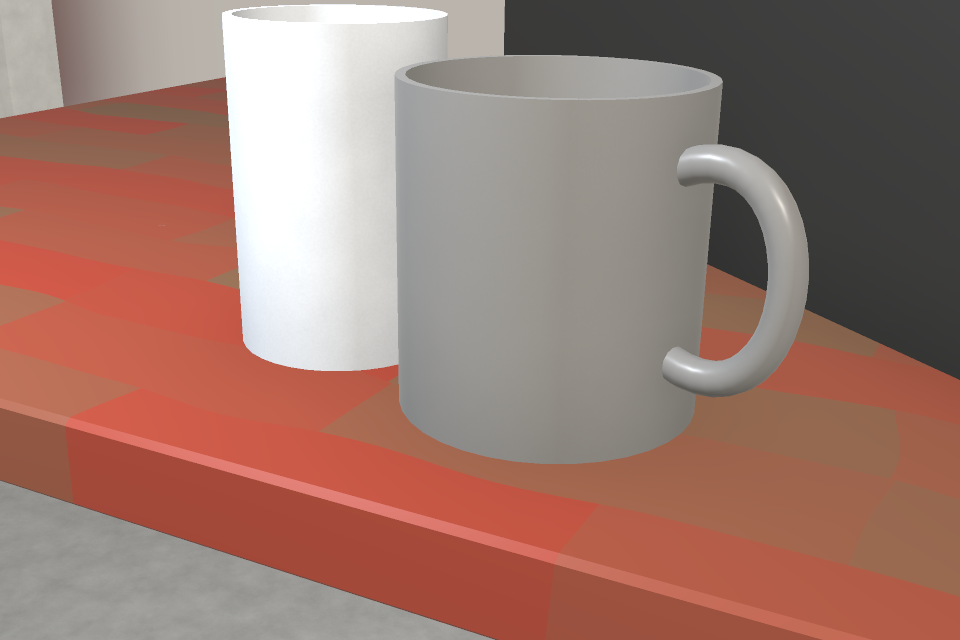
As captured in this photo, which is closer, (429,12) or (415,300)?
(415,300)

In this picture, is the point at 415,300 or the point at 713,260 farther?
the point at 713,260

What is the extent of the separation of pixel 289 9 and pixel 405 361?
0.464 feet

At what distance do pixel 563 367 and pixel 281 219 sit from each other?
0.110 m

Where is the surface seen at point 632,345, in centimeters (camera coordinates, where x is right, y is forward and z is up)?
(4.1, 29.7, -0.7)

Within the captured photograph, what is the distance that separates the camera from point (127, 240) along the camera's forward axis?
50.4cm

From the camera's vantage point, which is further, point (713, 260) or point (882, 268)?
point (713, 260)

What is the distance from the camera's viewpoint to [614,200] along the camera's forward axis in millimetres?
280

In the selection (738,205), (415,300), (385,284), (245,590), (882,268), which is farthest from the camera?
(245,590)

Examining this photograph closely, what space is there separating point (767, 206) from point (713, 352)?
0.120 metres

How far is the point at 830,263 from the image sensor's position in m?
0.411

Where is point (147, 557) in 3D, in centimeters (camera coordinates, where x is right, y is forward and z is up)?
(-59.5, 198.4, -42.5)

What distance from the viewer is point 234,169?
0.362 metres

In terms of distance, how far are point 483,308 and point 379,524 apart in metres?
0.062

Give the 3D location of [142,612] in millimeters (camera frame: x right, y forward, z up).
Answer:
(-557, 1829, -482)

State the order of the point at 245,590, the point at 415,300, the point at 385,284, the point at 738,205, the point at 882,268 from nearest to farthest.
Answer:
1. the point at 415,300
2. the point at 385,284
3. the point at 882,268
4. the point at 738,205
5. the point at 245,590

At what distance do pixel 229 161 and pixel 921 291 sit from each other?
427 mm

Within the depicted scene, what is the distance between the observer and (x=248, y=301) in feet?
1.221

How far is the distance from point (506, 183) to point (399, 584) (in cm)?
10.6

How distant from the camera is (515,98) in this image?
27.2 cm

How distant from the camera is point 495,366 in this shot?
29.8 centimetres

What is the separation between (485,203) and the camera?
11.17 inches

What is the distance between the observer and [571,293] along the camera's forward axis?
0.943ft
